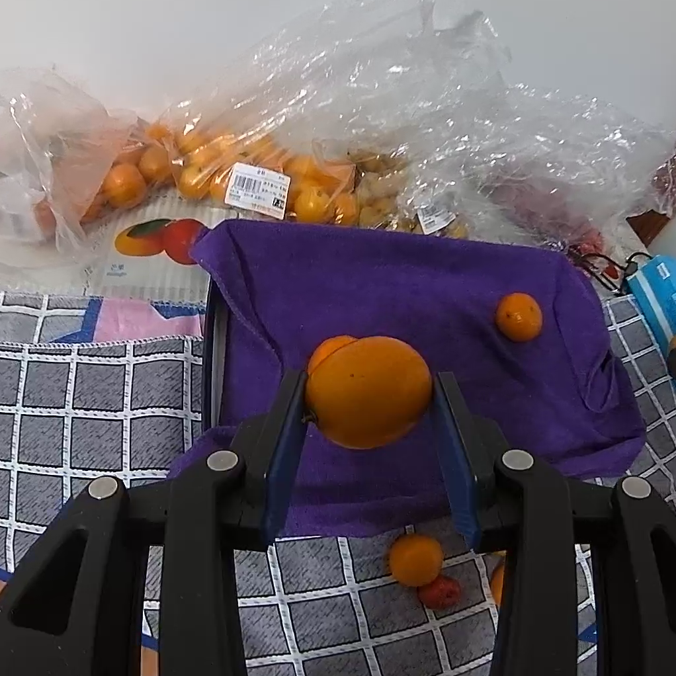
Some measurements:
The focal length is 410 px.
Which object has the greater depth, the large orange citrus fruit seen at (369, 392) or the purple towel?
the purple towel
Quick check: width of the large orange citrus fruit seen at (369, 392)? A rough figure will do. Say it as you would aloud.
three centimetres
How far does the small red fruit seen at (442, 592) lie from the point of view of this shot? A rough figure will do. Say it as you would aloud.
eighteen centimetres
